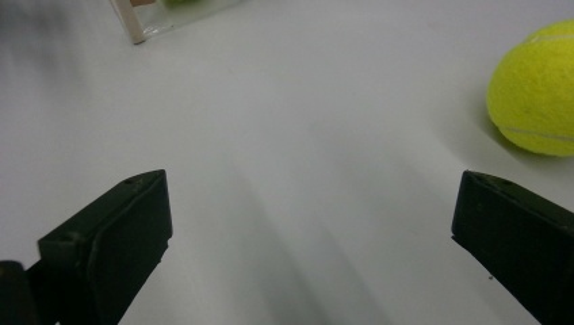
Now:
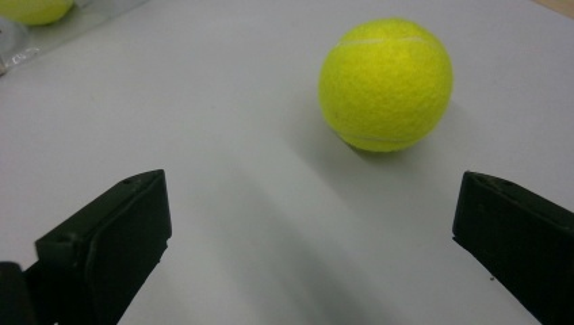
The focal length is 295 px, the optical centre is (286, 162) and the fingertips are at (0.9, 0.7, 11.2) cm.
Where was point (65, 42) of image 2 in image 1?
[200, 18]
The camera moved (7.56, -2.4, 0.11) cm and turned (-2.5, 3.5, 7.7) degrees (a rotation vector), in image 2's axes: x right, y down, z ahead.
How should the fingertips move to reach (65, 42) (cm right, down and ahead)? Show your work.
In image 1: (200, 18)
Lens distortion: small
Without the rotation = (200, 18) rotated by (2.5, -3.5, -7.7) degrees = (158, 13)
Parallax in x = 158 - 65 = 93 px
Pixels from centre = 158 - 286 = -128 px
Depth = (focal length * move right - pixels from centre * move ahead) / parallax = (295 * 7.56 - (-128) * 0.11) / 93 = (2230.2 - (-14.08)) / 93 = 2244.28 / 93 = 24.1 cm
Right of the camera ~ -18.2 cm
Down from the camera ~ -9.9 cm
Offset = (right, down, depth) - fingertips = (-18.2, -9.9, 24.1) - (0.9, 0.7, 11.2) = (-19.1, -10.6, 12.9) cm
Between the fingers? no
